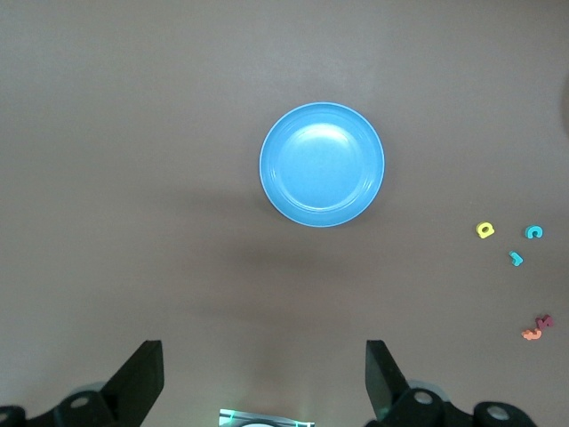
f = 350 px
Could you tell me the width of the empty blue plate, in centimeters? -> 19.8 cm
